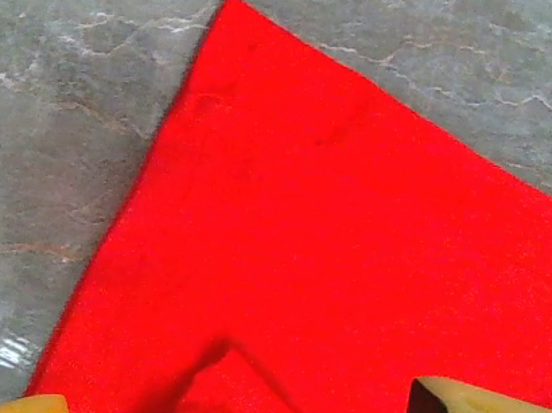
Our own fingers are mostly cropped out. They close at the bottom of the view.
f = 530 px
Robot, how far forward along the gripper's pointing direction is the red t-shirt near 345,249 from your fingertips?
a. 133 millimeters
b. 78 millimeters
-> b
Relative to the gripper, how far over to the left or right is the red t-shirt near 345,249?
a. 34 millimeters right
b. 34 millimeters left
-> a
